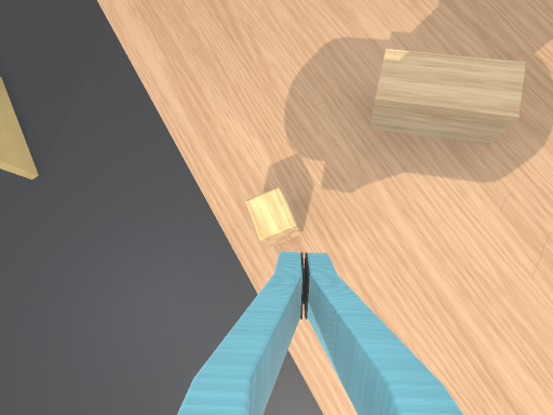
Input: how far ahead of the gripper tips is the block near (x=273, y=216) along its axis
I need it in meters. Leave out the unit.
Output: 0.053
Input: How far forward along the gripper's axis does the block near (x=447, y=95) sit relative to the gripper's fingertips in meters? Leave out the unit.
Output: 0.071
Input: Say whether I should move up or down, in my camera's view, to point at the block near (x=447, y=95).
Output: up
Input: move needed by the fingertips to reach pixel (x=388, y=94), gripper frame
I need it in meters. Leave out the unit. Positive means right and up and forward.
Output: (0.052, 0.075, 0.077)
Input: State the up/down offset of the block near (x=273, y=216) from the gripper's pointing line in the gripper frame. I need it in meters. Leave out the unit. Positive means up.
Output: 0.007
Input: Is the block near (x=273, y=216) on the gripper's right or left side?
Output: left
